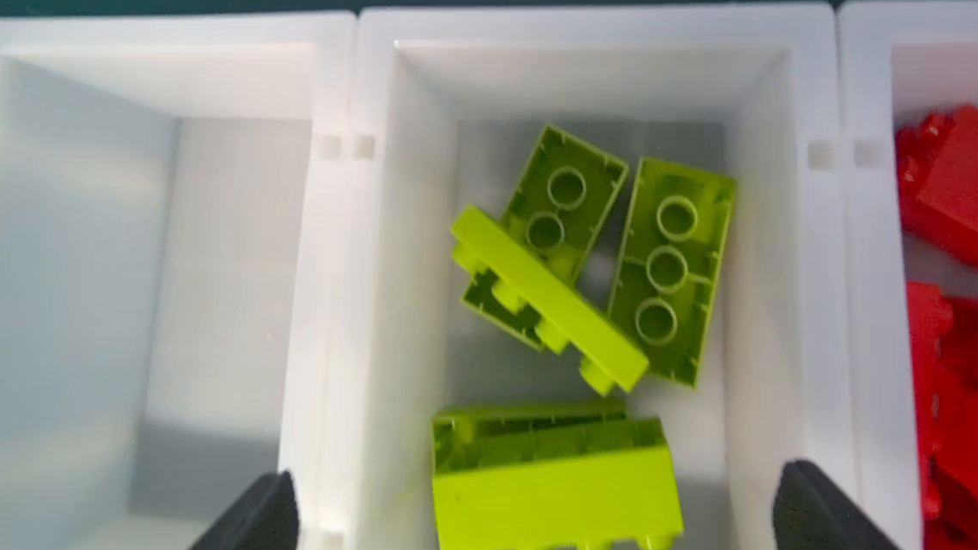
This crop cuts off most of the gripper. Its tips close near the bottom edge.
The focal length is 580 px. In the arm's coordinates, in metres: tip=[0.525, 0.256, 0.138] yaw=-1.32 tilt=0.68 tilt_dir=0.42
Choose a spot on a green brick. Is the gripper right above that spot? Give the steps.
Green brick: pixel (536, 492)
Where the gripper would land: (559, 444)
Error right in the picture ~ -0.006 m
Error up in the picture ~ -0.011 m
Picture right, in the arm's axes = (cos(yaw), sin(yaw)) = (cos(-1.32), sin(-1.32)) = (0.248, -0.969)
Picture up, in the arm's axes = (-sin(yaw), cos(yaw)) = (0.969, 0.248)
Move = error right * picture right + error up * picture up = -0.006 * (0.248, -0.969) + (-0.011) * (0.969, 0.248) = (-0.012, 0.003) m
Goal = tip + move = (0.525, 0.256) + (-0.012, 0.003) = (0.513, 0.259) m
Length of the move = sqrt((-0.012)**2 + 0.003**2) = 0.012 m
Lined up (within 0.02 m)? 0.012 < 0.02, so yes
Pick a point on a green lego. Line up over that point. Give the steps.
Green lego: pixel (668, 265)
Where the gripper would land: (559, 444)
Error right in the picture ~ 0.035 m
Error up in the picture ~ 0.047 m
Picture right, in the arm's axes = (cos(yaw), sin(yaw)) = (cos(-1.32), sin(-1.32)) = (0.248, -0.969)
Picture up, in the arm's axes = (-sin(yaw), cos(yaw)) = (0.969, 0.248)
Move = error right * picture right + error up * picture up = 0.035 * (0.248, -0.969) + 0.047 * (0.969, 0.248) = (0.054, -0.022) m
Goal = tip + move = (0.525, 0.256) + (0.054, -0.022) = (0.579, 0.234) m
Length of the move = sqrt(0.054**2 + (-0.022)**2) = 0.058 m
Already lined up (within 0.02 m)? 0.058 >= 0.02, so no
